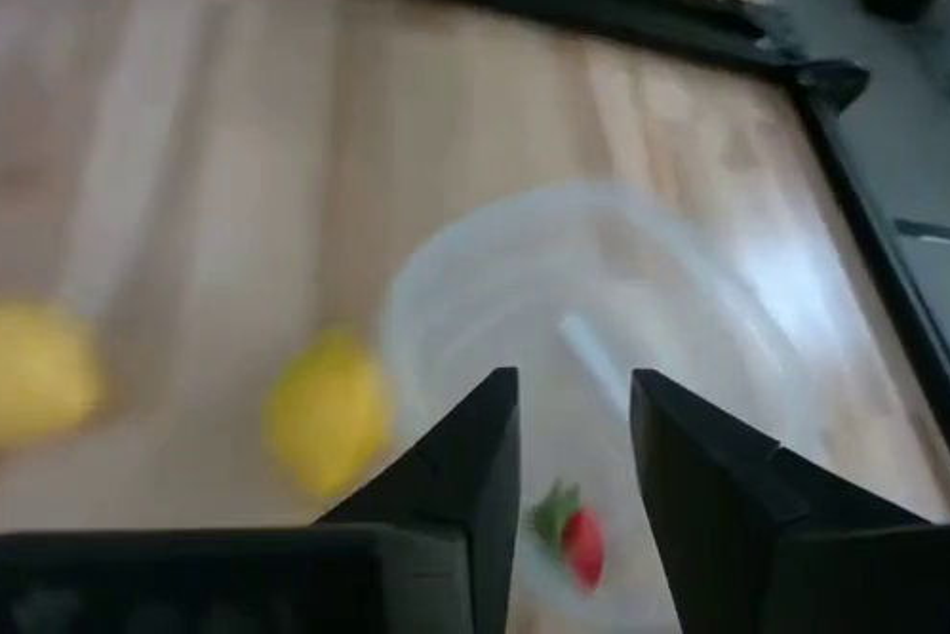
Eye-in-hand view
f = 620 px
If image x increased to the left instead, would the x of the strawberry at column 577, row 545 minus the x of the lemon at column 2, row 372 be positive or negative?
negative
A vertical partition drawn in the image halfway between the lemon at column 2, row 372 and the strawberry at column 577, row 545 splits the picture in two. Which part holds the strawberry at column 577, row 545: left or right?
right
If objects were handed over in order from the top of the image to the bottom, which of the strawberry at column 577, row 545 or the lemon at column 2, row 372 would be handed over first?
the lemon
